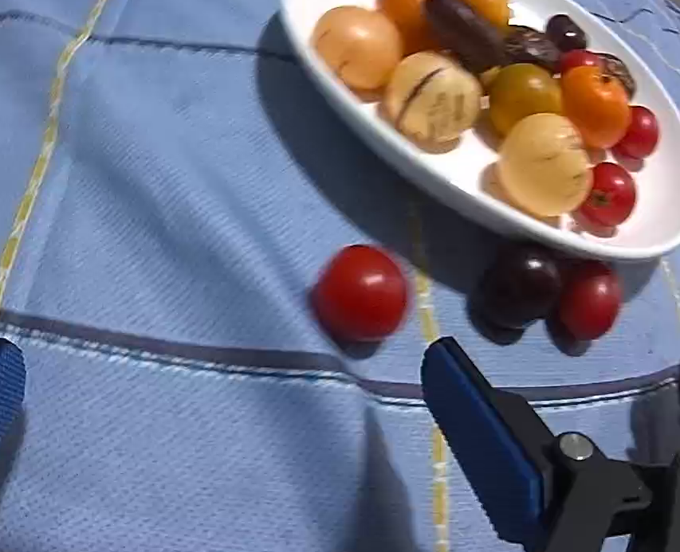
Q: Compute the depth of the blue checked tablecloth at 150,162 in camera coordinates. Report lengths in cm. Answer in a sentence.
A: Seen from the camera, the blue checked tablecloth at 150,162 lies at a depth of 16.9 cm.
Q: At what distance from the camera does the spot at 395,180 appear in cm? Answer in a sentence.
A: The camera's distance to the spot at 395,180 comes out to 20.4 cm.
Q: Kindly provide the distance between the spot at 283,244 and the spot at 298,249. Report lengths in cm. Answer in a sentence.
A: The vector from the spot at 283,244 to the spot at 298,249 has a length of 0.6 cm.
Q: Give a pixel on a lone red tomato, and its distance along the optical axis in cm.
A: 361,293, 14.7 cm
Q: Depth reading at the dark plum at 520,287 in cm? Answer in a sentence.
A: The range from the camera to the dark plum at 520,287 is 16.2 cm.
